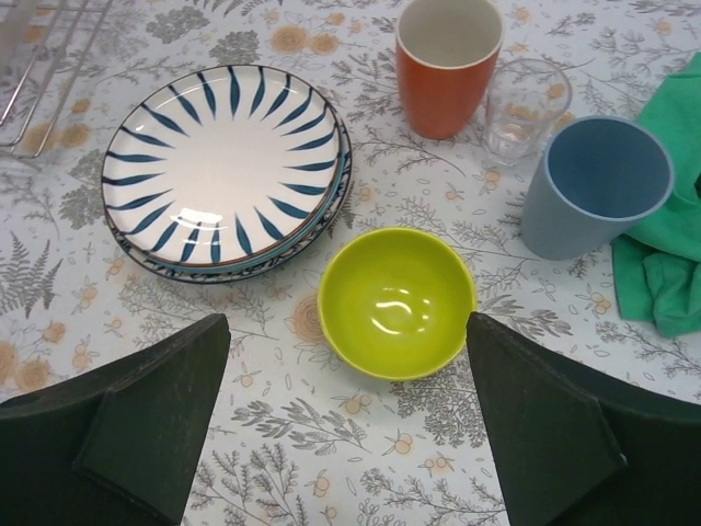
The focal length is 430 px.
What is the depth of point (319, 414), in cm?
33.6
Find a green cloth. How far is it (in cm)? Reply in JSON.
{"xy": [658, 252], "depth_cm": 32.1}
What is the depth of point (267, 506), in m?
0.317
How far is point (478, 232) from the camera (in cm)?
37.4
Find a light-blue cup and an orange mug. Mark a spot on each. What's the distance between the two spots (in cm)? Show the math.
Light-blue cup: pixel (605, 174), depth ≈ 31.2 cm
Orange mug: pixel (449, 38), depth ≈ 36.0 cm
Offset across the image ≈ 16.2 cm
Depth offset = 36.0 - 31.2 = 4.8 cm
Straight-line distance = √(offset across the image² + depth offset²) = √(16.2² + 4.8²) = 16.9 cm
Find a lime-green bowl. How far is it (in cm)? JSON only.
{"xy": [398, 296], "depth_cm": 34.1}
